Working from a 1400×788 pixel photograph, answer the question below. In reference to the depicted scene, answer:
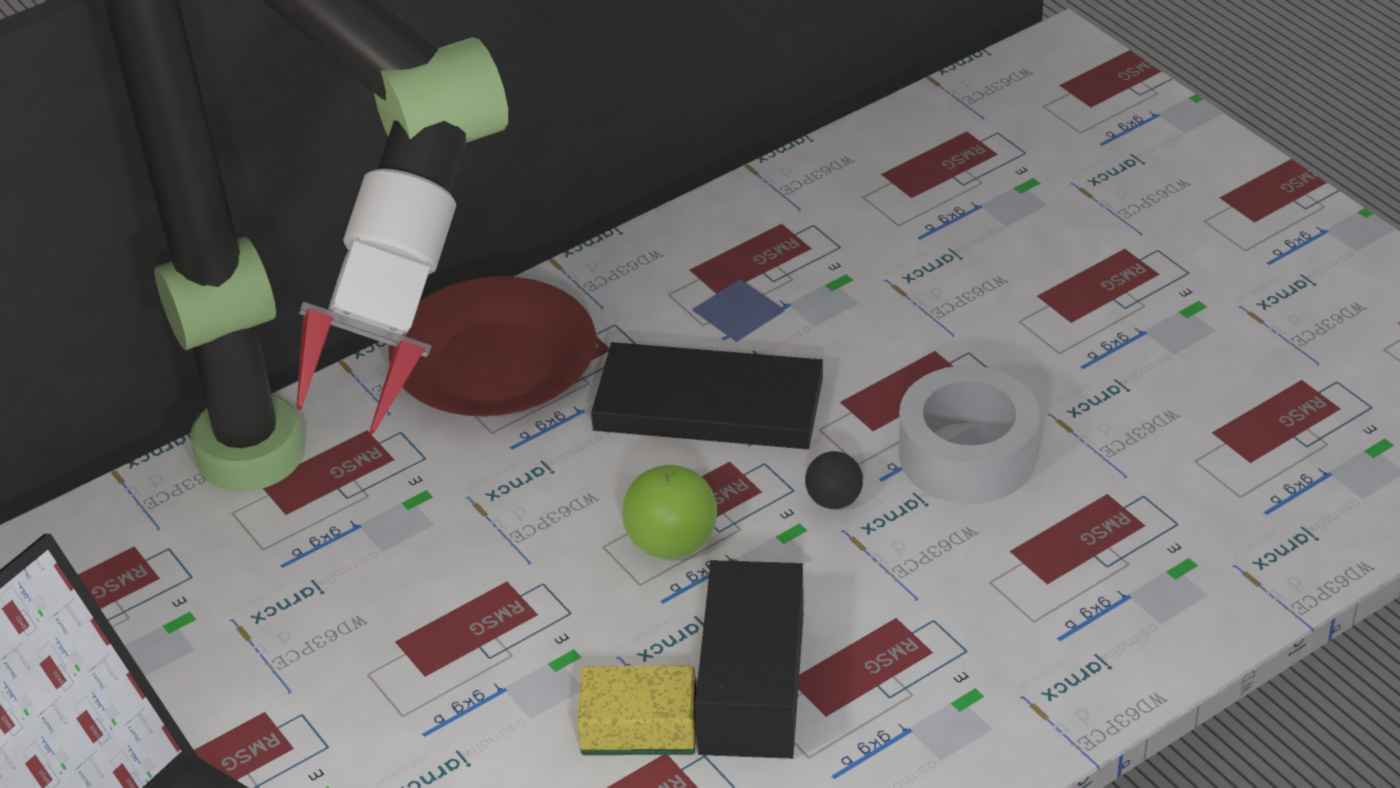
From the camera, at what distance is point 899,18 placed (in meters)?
2.574

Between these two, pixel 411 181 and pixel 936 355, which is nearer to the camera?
pixel 411 181

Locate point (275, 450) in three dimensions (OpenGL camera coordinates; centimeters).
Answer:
(-35.0, -4.7, -217.3)

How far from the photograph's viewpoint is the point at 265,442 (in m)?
2.180

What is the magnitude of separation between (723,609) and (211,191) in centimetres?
50.6

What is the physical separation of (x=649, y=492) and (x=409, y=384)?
28.3 centimetres

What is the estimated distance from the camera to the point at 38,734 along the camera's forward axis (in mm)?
1884

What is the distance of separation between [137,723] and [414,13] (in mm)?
643

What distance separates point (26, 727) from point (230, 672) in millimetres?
204

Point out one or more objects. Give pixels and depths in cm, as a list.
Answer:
- ball (834,480): 211.4 cm
- box (750,659): 195.2 cm

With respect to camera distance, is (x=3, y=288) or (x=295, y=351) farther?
(x=295, y=351)

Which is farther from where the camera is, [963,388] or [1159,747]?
[963,388]

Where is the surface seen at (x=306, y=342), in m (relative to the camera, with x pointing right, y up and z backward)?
(-0.270, 0.035, -1.810)

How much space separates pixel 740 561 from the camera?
2025mm

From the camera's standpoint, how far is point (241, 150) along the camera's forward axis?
217.1 cm

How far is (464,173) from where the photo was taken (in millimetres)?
2338

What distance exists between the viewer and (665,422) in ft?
7.227

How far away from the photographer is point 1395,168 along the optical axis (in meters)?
3.710
